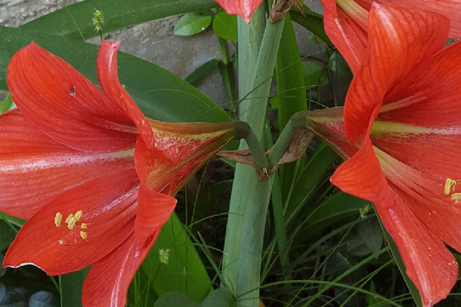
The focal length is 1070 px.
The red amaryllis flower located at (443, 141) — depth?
about 56.2 centimetres

